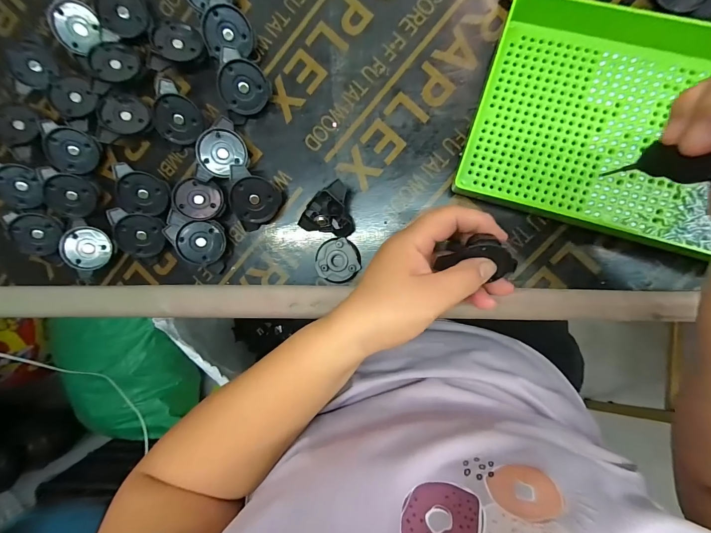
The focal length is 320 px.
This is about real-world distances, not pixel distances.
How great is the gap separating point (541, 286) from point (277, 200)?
0.25 meters

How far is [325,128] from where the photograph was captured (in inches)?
11.49

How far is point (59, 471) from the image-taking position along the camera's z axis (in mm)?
966

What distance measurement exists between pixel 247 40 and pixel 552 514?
15.79 inches

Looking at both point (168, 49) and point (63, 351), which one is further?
point (63, 351)

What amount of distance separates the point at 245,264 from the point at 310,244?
0.07 metres

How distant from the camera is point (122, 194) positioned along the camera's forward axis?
0.30 meters

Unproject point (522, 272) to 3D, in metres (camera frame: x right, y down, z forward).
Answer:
(0.146, 0.005, 0.277)

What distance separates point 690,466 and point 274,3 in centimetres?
52.2

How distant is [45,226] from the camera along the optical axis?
32.4 centimetres

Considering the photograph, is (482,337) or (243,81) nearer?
(243,81)

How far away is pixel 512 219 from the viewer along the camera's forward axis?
0.905 feet

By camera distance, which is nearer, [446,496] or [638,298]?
[446,496]

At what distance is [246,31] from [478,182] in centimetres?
24.4

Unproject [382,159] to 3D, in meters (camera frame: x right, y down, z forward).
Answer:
(0.024, -0.098, 0.288)

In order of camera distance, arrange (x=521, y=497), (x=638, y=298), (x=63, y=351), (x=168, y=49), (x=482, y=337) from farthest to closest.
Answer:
(x=63, y=351), (x=482, y=337), (x=168, y=49), (x=638, y=298), (x=521, y=497)

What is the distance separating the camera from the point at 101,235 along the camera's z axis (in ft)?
1.04

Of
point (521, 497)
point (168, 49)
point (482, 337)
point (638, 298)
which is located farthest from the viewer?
point (482, 337)

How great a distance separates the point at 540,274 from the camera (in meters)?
0.28

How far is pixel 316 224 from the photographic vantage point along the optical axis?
29.0 centimetres

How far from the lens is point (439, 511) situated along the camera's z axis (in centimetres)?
17.8

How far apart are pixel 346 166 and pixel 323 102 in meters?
0.06

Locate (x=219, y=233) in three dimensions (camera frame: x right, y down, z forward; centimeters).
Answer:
(-13.1, -3.2, 30.4)
